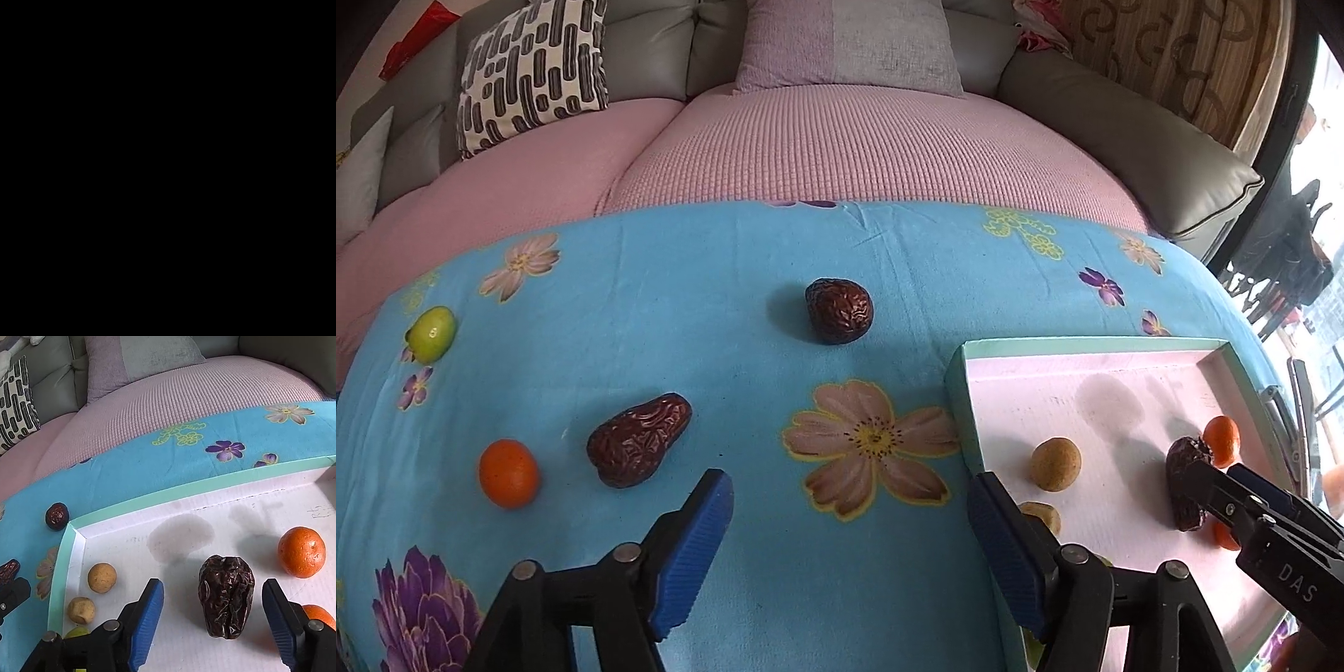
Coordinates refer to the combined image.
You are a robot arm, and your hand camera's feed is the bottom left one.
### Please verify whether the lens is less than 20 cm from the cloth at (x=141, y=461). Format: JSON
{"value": false}

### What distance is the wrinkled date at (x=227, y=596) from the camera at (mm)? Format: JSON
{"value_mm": 118}

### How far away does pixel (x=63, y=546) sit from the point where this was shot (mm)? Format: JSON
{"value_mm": 197}

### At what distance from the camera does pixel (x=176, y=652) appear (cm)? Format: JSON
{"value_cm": 12.7}

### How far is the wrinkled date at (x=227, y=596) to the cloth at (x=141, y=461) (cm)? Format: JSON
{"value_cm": 22.0}

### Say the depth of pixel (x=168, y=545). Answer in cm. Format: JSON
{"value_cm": 18.8}

